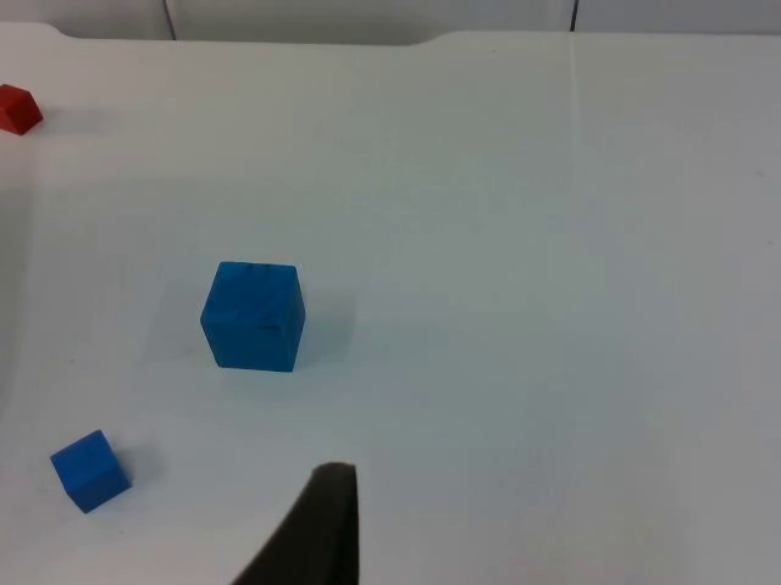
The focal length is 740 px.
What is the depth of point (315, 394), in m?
0.460
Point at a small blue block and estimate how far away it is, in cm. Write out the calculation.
Location: (253, 316)
Edges: (249, 368), (256, 263)
Apparent size = √((256 - 249)² + (368 - 263)²) = 105 px
Physical size ≈ 6.6 cm
Distance = focal length · physical size / apparent size = 740 · 6.6 / 105 = 46.5 cm
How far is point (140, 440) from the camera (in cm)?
44.5
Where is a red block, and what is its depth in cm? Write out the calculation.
Location: (20, 115)
Edges: (21, 89), (21, 134)
Apparent size = 134 - 89 = 45 px
Physical size ≈ 3.8 cm
Distance = focal length · physical size / apparent size = 740 · 3.8 / 45 = 62.5 cm
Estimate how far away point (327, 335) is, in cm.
49.0
